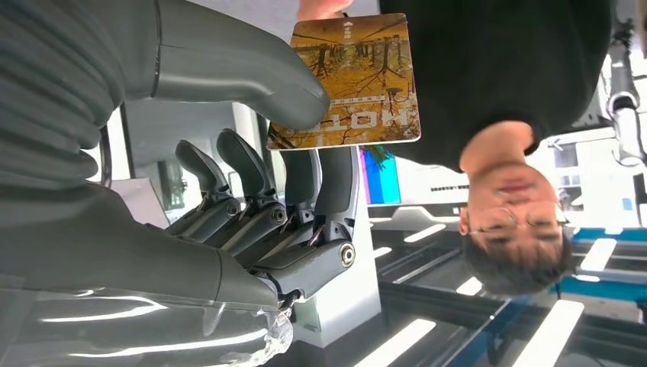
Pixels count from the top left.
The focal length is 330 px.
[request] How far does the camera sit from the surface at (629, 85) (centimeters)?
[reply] about 144 cm
